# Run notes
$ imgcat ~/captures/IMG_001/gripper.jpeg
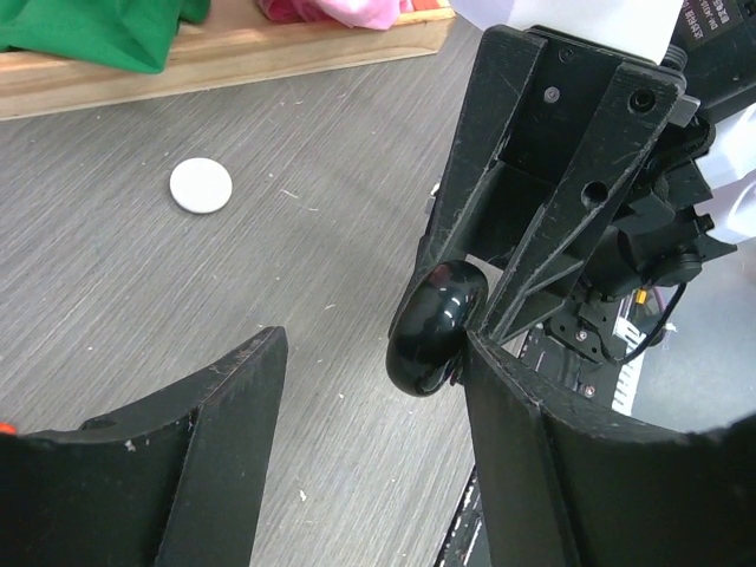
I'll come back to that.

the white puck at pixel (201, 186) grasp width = 2 inches.
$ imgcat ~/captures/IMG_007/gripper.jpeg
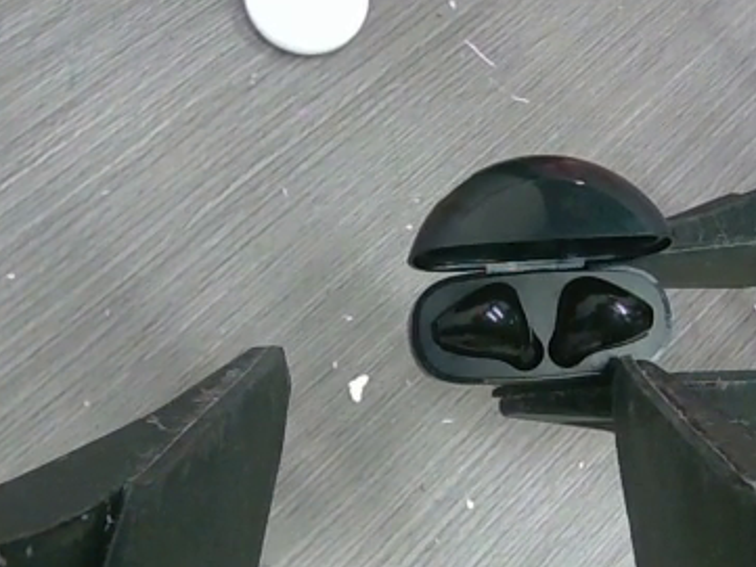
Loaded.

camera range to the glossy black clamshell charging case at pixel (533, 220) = 5 inches.
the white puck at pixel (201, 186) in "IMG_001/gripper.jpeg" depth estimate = 15 inches.
